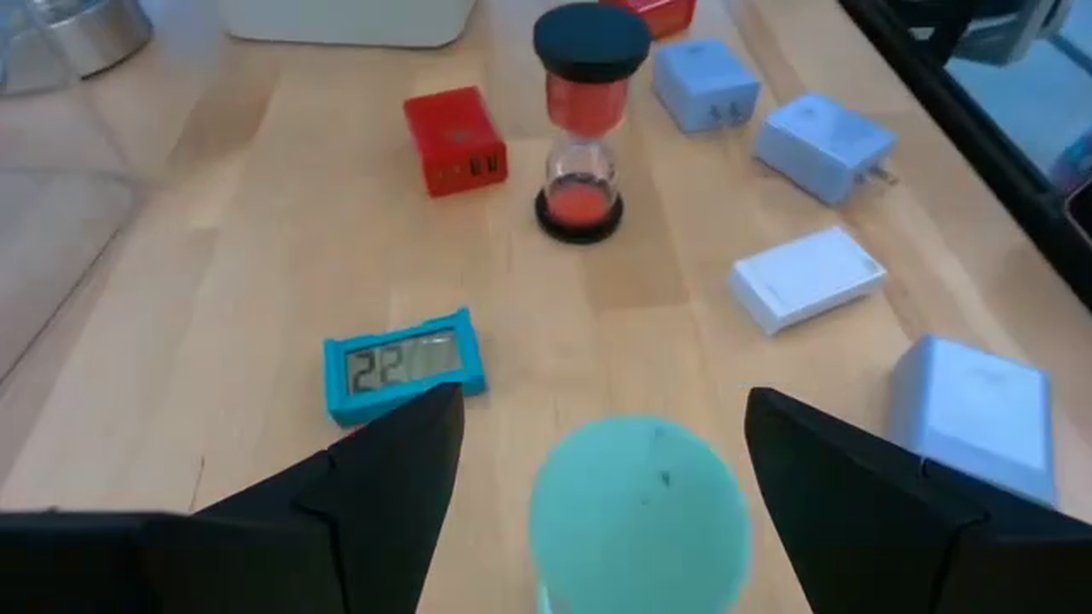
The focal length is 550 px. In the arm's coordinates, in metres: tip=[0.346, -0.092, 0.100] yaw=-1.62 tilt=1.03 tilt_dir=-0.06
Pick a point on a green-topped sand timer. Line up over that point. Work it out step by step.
Green-topped sand timer: pixel (637, 495)
Spot straight below the gripper: (597, 434)
Error right in the picture ≈ 0.007 m
Error up in the picture ≈ -0.014 m
Picture right, in the arm's axes = (cos(yaw), sin(yaw)) = (cos(-1.62), sin(-1.62)) = (-0.049, -0.999)
Picture up, in the arm's axes = (-sin(yaw), cos(yaw)) = (0.999, -0.049)
Move = error right · picture right + error up · picture up = 0.007 · (-0.049, -0.999) + (-0.014) · (0.999, -0.049) = (-0.014, -0.006) m
Target = tip + move = (0.346, -0.092) + (-0.014, -0.006) = (0.332, -0.098) m
Length of the move = √((-0.014)² + (-0.006)²) = 0.015 m
Lined up before moving (within 0.02 m)? 0.015 < 0.02, so yes
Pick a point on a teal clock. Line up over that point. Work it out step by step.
Teal clock: pixel (405, 365)
Spot straight below the gripper: (597, 434)
Error right in the picture ≈ -0.070 m
Error up in the picture ≈ 0.072 m
Picture right, in the arm's axes = (cos(yaw), sin(yaw)) = (cos(-1.62), sin(-1.62)) = (-0.049, -0.999)
Picture up, in the arm's axes = (-sin(yaw), cos(yaw)) = (0.999, -0.049)
Move = error right · picture right + error up · picture up = -0.070 · (-0.049, -0.999) + 0.072 · (0.999, -0.049) = (0.075, 0.066) m
Target = tip + move = (0.346, -0.092) + (0.075, 0.066) = (0.421, -0.026) m
Length of the move = √(0.075² + 0.066²) = 0.100 m
Lined up before moving (within 0.02 m)? 0.100 ≥ 0.02, so no
